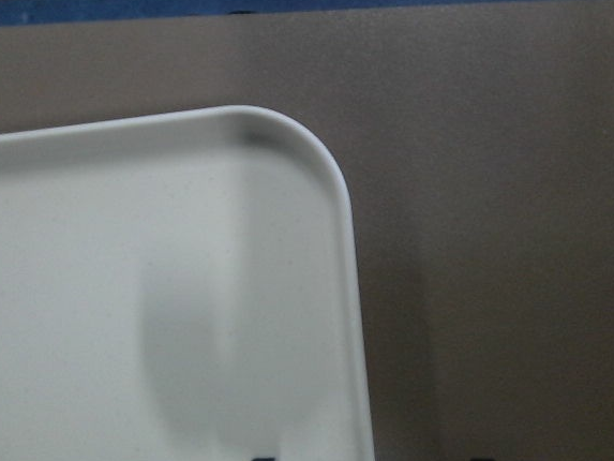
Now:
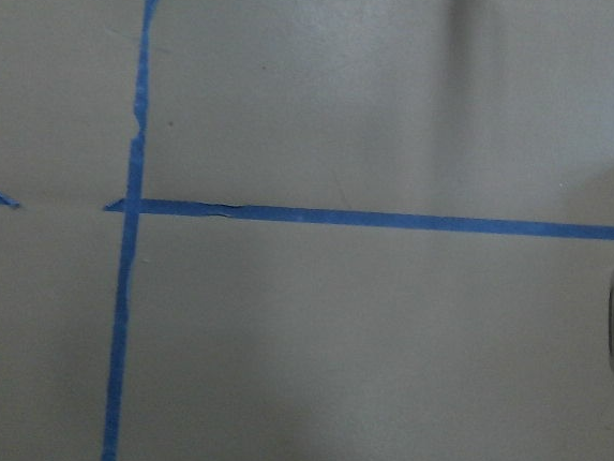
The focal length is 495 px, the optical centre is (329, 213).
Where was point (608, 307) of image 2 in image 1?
out of view
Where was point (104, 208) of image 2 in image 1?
out of view
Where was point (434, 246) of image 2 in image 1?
[293, 45]
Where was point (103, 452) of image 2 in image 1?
out of view
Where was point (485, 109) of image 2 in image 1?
out of view
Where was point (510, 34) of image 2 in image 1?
out of view
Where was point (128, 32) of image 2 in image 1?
out of view
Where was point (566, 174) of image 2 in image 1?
out of view
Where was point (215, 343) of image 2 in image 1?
out of view
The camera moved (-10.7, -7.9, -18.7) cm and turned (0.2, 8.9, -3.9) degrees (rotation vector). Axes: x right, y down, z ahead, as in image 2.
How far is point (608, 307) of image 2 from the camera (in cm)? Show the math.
Same point in image 1: out of view, so can't triangulate
Depth by eye ≈ 35.2 cm
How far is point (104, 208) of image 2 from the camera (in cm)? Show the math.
Same point in image 1: out of view, so can't triangulate
Depth by eye ≈ 33.5 cm
